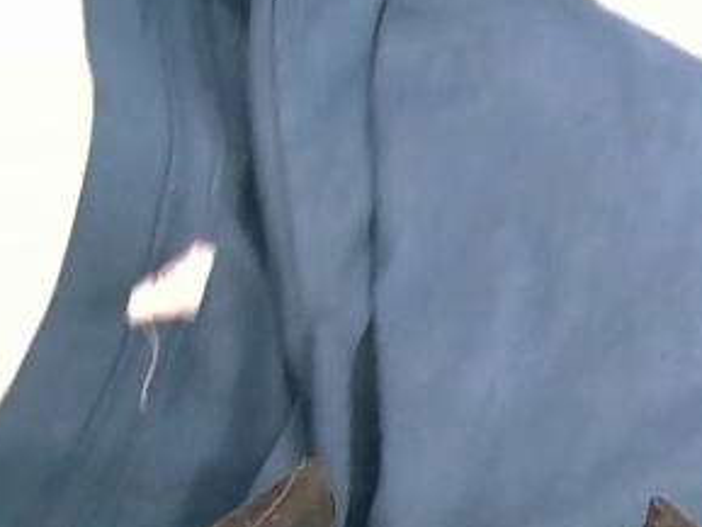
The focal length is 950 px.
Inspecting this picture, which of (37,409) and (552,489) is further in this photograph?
(552,489)

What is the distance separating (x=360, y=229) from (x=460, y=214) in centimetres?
2.6

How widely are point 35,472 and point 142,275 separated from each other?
48mm

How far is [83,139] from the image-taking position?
225 mm

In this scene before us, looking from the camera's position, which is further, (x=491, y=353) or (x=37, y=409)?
(x=491, y=353)

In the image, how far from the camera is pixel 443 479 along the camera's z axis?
0.232 meters

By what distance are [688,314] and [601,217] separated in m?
0.040

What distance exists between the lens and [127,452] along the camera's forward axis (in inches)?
8.48

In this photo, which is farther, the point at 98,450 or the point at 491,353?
the point at 491,353

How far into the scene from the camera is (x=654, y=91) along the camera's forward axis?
10.57 inches

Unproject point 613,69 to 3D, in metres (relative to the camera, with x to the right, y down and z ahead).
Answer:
(0.073, -0.054, 0.264)

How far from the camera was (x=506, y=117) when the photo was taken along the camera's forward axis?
250 millimetres

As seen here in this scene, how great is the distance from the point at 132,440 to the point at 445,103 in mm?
111

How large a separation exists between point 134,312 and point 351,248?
0.051 m

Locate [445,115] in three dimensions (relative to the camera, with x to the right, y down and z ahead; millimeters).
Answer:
(24, -37, 245)

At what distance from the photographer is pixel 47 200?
0.221 m

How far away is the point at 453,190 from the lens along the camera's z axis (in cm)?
24.3

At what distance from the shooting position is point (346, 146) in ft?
0.778

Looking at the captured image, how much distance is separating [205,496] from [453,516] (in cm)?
6.1

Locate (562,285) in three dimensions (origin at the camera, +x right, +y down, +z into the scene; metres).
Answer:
(0.056, 0.005, 0.249)

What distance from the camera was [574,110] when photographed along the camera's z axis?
0.843 feet
